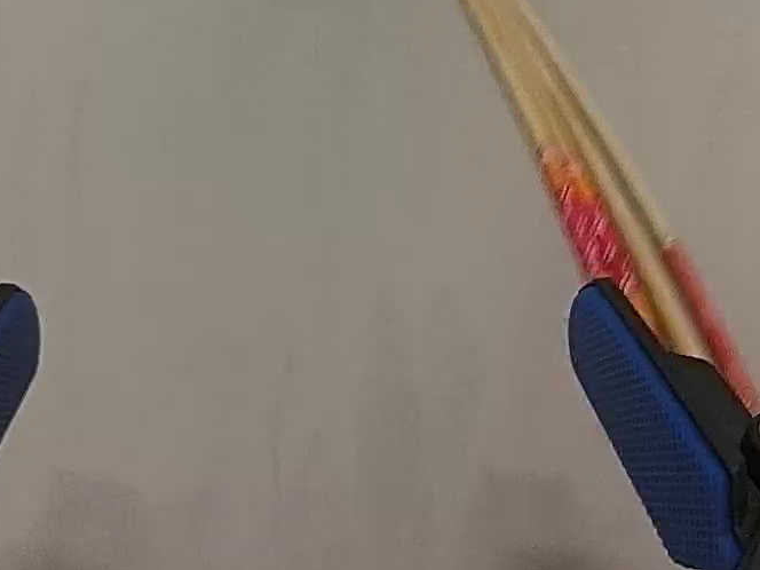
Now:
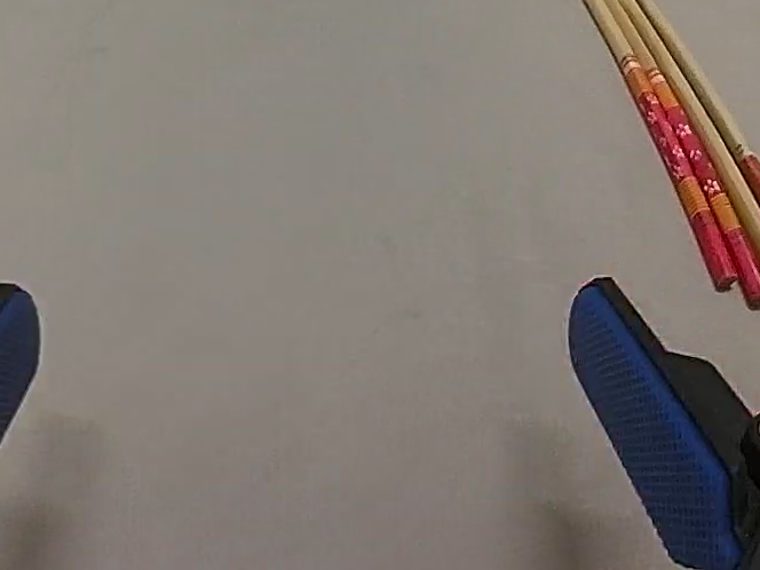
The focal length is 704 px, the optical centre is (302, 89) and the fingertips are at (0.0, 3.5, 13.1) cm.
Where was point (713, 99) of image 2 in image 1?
[635, 183]
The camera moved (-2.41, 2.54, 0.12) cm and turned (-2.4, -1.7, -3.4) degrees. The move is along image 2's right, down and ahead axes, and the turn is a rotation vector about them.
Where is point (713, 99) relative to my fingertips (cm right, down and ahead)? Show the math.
Match in image 1: (635, 183)
Lens distortion: too large to triangulate
Estimated depth ≈ 20.8 cm
Right of the camera ≈ 13.8 cm
Down from the camera ≈ 0.3 cm
Offset = (right, down, depth) − fingertips = (13.8, 0.3, 20.8) − (0.0, 3.5, 13.1) = (13.8, -3.2, 7.7) cm
Is that point where the fingertips would close? no
